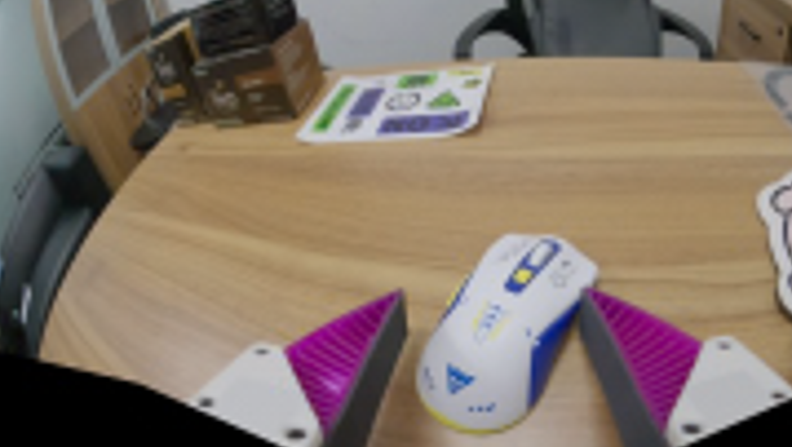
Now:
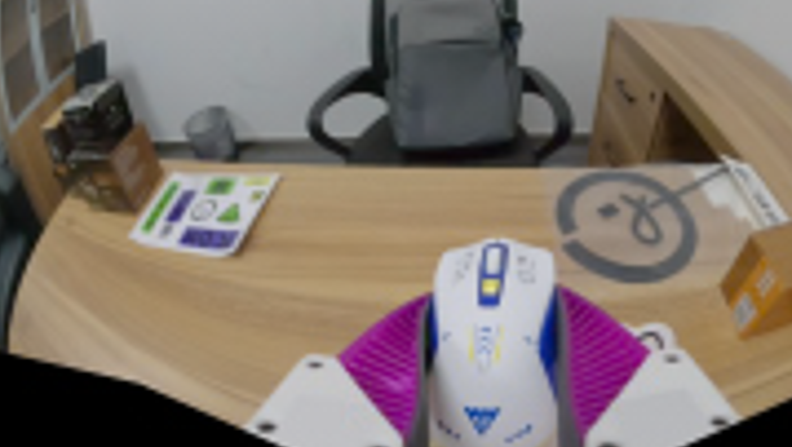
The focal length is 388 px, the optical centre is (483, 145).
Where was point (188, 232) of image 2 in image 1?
[388, 122]
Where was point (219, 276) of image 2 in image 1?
[454, 154]
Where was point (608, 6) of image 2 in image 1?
out of view
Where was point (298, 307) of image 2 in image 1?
[577, 169]
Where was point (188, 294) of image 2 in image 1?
[410, 179]
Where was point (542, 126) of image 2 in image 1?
hidden
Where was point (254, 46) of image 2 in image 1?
[362, 2]
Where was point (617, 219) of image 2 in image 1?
out of view
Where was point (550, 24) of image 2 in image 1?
out of view
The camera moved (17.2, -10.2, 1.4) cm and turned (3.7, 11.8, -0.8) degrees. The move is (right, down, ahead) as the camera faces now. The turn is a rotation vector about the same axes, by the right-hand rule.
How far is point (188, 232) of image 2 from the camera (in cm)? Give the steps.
In image 1: (388, 122)
Lens distortion: too large to triangulate
Depth by eye: about 34.3 cm
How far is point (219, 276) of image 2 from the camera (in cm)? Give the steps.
In image 1: (454, 154)
Lens distortion: too large to triangulate
Depth by eye: about 30.1 cm
